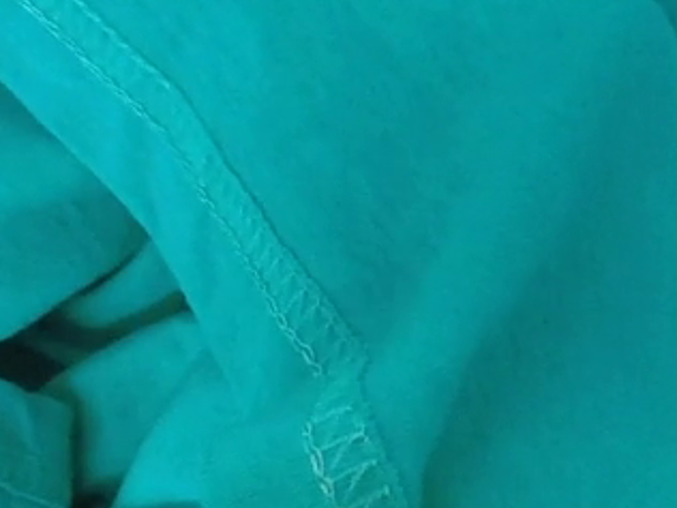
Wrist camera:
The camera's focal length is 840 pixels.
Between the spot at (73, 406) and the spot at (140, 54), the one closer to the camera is the spot at (140, 54).
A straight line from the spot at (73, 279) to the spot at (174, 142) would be 4 cm long.
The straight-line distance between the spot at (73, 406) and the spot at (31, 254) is 3 cm.
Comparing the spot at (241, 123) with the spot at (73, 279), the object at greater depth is the spot at (73, 279).
